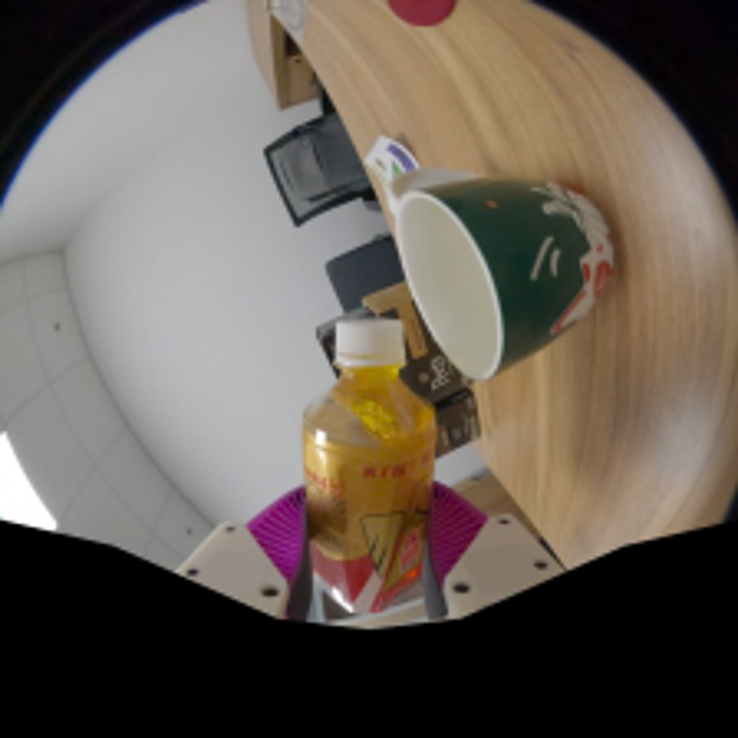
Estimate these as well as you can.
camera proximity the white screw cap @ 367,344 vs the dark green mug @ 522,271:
dark green mug
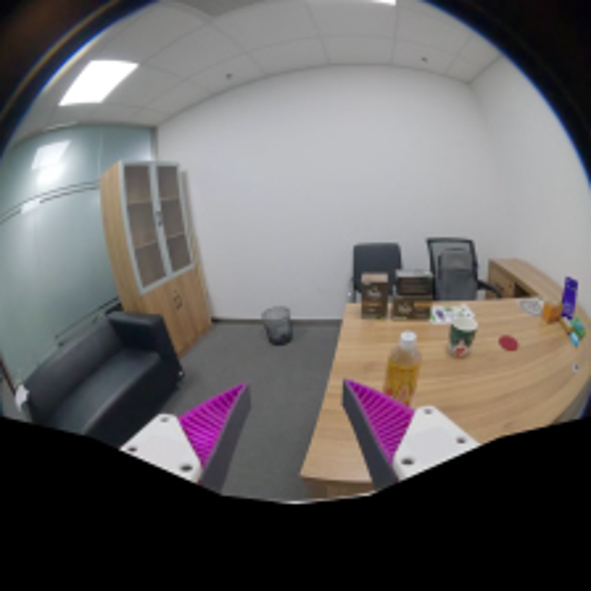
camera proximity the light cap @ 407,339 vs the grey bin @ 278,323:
light cap
